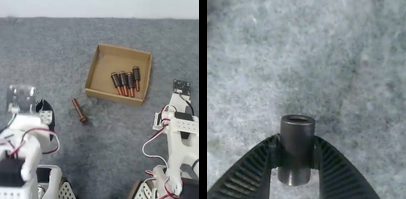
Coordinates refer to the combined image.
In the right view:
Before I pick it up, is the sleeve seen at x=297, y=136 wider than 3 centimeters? No.
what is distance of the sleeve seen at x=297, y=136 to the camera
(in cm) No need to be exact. ~11 centimeters.
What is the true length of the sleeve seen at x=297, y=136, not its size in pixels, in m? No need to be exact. ~0.04 meters.
